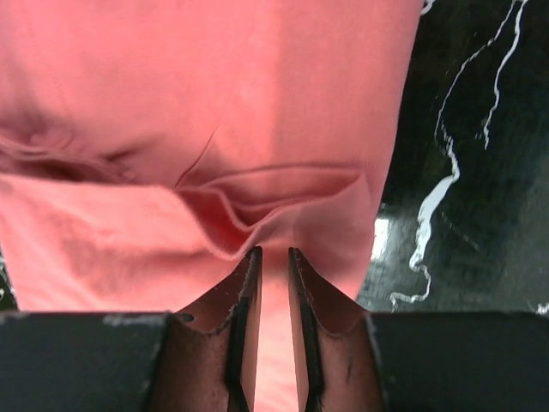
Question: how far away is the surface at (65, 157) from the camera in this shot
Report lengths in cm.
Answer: Roughly 16.2cm.

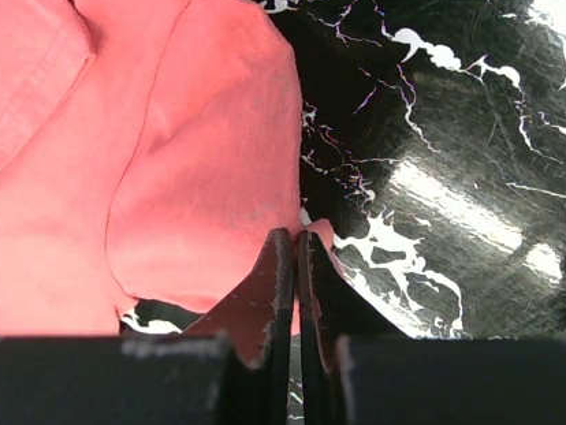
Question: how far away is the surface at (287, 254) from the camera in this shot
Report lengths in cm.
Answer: Roughly 12.5cm.

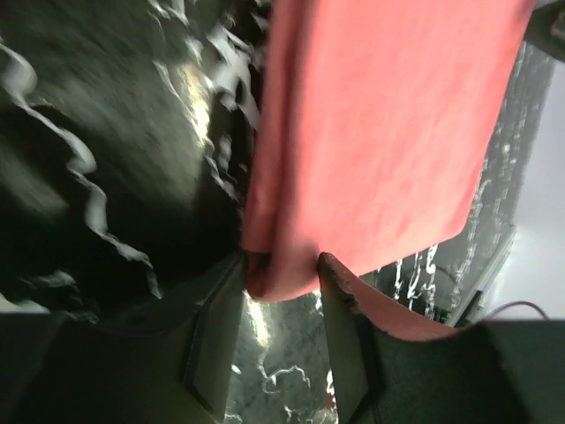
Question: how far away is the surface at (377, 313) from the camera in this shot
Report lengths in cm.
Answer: Roughly 8.2cm.

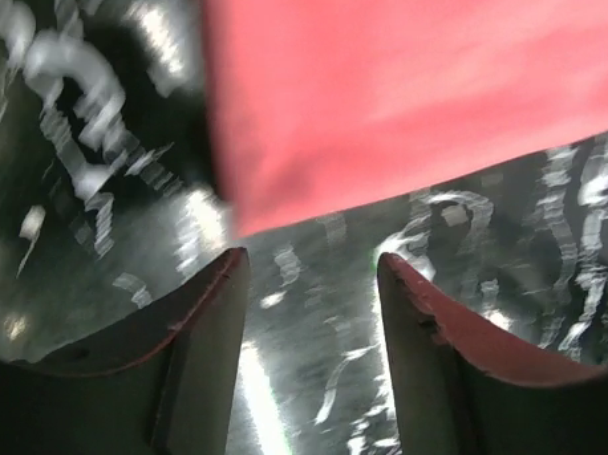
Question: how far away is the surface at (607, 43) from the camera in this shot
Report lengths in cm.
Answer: Roughly 19.8cm.

